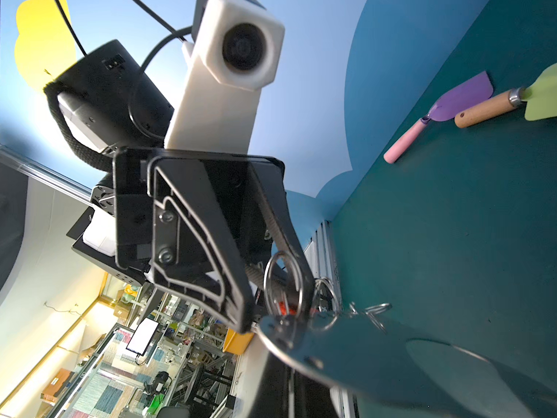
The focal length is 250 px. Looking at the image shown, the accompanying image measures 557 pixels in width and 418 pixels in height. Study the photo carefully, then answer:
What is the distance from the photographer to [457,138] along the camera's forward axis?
1.188 feet

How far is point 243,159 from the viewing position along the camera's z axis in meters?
0.141

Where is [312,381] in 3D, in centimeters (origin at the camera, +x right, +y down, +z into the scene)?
(0.9, 4.3, 6.9)

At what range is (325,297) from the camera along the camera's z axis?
498 mm

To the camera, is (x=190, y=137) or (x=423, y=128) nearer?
(x=190, y=137)

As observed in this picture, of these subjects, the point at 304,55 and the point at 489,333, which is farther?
the point at 304,55

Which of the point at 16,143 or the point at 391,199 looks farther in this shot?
the point at 16,143

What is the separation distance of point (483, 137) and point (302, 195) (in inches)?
17.91

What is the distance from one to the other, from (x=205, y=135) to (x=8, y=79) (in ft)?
2.938

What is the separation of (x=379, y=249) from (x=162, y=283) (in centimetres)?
38.2

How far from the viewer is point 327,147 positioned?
0.641m

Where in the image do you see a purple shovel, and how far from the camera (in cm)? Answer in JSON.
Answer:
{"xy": [466, 97], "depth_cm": 35.6}

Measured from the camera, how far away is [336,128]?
61.3 cm

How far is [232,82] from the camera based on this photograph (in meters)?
0.110

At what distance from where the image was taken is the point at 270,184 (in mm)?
132

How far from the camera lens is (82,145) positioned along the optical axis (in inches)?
7.74

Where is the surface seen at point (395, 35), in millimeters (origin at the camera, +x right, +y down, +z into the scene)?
(256, -355, 506)

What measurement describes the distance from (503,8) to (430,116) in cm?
21.1
